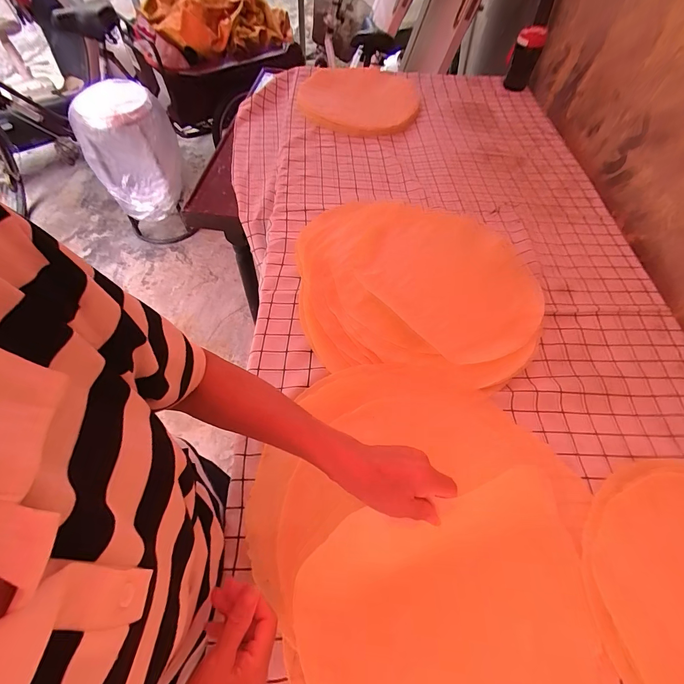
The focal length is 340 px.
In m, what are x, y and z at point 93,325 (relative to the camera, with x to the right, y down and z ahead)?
(-0.163, -0.011, 0.221)

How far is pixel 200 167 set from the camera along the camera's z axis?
2.076 m

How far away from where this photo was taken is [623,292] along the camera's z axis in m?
0.677

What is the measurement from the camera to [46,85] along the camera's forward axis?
1.807 m

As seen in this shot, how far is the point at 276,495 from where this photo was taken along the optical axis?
449 mm

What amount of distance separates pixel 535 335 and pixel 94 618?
656mm

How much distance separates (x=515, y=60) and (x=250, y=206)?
0.929m

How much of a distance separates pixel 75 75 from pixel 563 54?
7.567 feet

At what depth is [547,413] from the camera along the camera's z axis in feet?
1.784

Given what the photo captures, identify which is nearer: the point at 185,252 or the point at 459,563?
the point at 459,563

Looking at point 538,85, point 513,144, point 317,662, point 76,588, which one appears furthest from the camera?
point 538,85

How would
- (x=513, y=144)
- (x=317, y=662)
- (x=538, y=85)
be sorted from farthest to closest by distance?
(x=538, y=85) > (x=513, y=144) > (x=317, y=662)

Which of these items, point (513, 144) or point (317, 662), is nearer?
point (317, 662)

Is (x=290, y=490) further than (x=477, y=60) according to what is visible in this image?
No

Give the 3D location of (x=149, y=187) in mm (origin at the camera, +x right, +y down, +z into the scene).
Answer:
(-865, -693, 1514)

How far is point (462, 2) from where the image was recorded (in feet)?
3.768

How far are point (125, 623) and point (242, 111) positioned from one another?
122.2 cm

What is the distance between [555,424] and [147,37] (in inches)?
83.45

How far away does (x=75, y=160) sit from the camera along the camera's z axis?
5.365ft

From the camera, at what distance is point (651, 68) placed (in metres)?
0.812

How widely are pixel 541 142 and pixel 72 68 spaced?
7.609 feet

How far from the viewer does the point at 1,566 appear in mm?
138

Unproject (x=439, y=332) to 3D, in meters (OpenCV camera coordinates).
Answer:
(0.171, -0.017, 0.593)
